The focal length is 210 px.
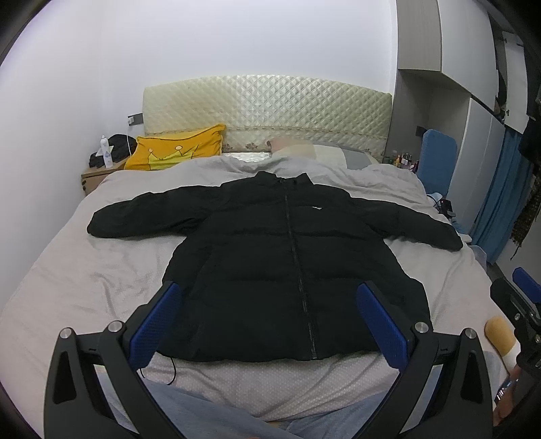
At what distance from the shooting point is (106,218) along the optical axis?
1.822 feet

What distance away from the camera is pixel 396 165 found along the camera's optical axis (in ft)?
4.050

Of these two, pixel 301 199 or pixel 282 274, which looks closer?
pixel 282 274

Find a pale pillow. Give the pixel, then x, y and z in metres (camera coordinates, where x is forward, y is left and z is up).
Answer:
(314, 153), at (1.021, -0.244, 0.360)

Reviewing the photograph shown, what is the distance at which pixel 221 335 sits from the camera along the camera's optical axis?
28.5cm

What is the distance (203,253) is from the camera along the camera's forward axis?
1.502ft

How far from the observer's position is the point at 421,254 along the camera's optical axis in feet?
1.701

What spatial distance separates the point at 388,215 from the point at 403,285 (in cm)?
28.5

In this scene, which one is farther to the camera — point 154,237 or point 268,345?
point 154,237

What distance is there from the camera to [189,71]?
3.336ft

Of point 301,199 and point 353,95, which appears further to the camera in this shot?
point 353,95

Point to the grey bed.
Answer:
(85, 280)

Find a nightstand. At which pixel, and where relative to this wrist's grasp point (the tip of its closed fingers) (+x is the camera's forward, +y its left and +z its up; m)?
(98, 174), offset (0.853, 1.096, 0.351)

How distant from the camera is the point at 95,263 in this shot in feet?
1.455

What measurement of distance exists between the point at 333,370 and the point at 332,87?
54.07 inches

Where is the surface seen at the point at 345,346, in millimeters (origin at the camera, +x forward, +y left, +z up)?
(279, -127, -202)

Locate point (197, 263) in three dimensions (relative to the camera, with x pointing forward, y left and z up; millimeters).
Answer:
(425, 152, -89)

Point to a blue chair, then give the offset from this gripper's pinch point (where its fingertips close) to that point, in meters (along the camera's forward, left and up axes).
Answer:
(437, 162), offset (0.764, -1.018, 0.396)

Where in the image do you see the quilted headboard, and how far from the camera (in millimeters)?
[266, 114], 1164 millimeters

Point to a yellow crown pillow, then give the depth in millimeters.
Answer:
(176, 152), 1042 millimeters

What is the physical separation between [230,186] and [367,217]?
0.473m

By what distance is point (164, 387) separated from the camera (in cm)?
23.5

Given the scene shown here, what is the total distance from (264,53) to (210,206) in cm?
108.3
